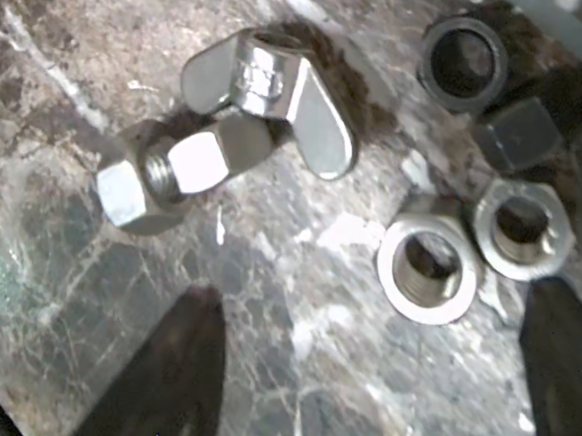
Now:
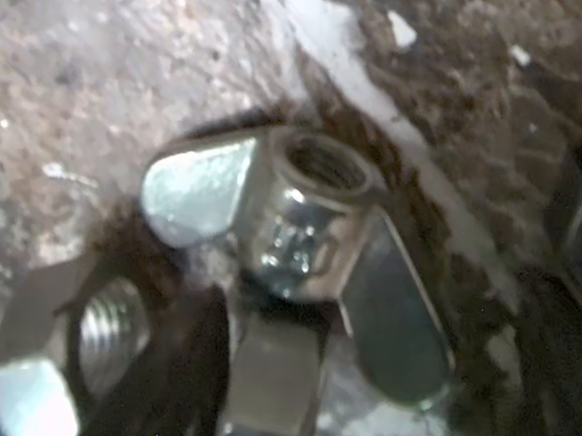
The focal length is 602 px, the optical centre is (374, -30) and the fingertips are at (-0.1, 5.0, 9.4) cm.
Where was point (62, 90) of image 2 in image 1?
[136, 33]
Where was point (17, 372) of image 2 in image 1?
[110, 172]
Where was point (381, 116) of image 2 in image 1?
[318, 19]
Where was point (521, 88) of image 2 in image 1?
out of view
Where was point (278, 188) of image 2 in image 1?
[250, 55]
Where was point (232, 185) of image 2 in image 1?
[228, 64]
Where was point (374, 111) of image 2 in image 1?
[313, 17]
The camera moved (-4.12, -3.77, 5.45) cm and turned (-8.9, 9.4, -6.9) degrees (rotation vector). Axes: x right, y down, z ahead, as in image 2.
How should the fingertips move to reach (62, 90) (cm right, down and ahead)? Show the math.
In image 1: (136, 33)
Lens distortion: small
With the camera's turn undone = (136, 33) rotated by (8.9, -9.4, 6.9) degrees = (12, -97)
Disparity in y = -97 - 90 = -187 px
Pixels from centre = -97 - (-30) = -67 px
Depth = (focal length * move down - pixels from centre * move ahead) / disparity = (602 * (-3.77) - (-67) * 5.45) / (-187) = (-2269.54 - (-365.15)) / (-187) = -1904.39 / (-187) = 10.2 cm
Right of the camera = (x - centre x) * depth / focal length = (62 - 374) * 10.2 / 602 = -5.3 cm
Down from the camera = (y - centre y) * depth / focal length = (90 - (-30)) * 10.2 / 602 = 2.0 cm
From the fingertips = (right, down, depth) - fingertips = (-5.3, 2.0, 10.2) - (-0.1, 5.0, 9.4) = (-5.2, -3.0, 0.8) cm
Between the fingers? no
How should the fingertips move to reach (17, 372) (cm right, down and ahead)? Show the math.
In image 1: (110, 172)
Lens distortion: small
With the camera's turn undone = (110, 172) rotated by (8.9, -9.4, 6.9) degrees = (-24, 46)
Disparity in y = 46 - 372 = -326 px
Pixels from centre = 46 - (-30) = 76 px
Depth = (focal length * move down - pixels from centre * move ahead) / disparity = (602 * (-3.77) - 76 * 5.45) / (-326) = (-2269.54 - 414.2) / (-326) = -2683.74 / (-326) = 8.2 cm
Right of the camera: about -4.9 cm
Down from the camera: about 5.2 cm
From the fingertips = (right, down, depth) - fingertips = (-4.9, 5.2, 8.2) - (-0.1, 5.0, 9.4) = (-4.8, 0.2, -1.2) cm
Between the fingers? maybe
